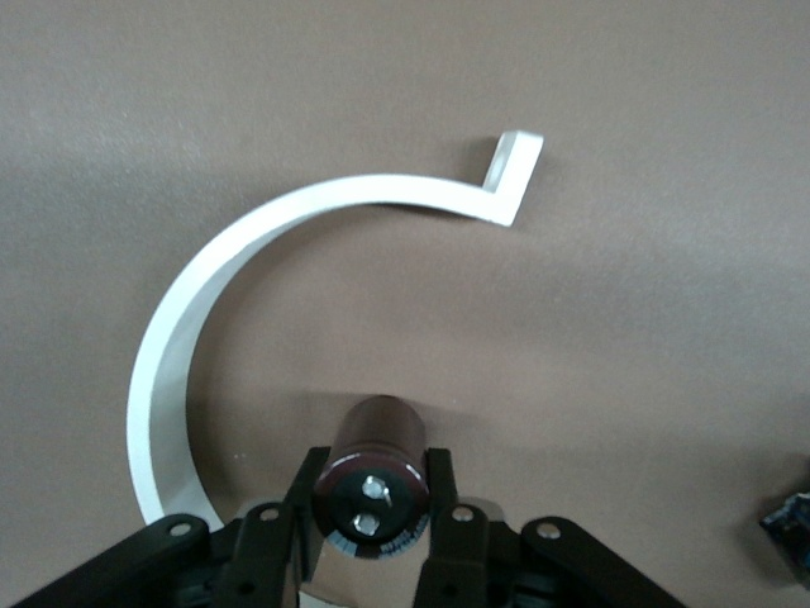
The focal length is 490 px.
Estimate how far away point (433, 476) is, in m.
0.141
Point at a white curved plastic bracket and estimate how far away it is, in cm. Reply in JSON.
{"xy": [167, 484], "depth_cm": 14.8}
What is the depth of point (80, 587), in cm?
9.1
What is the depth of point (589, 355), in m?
0.164
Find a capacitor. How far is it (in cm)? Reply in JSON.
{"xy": [372, 497], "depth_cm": 12.6}
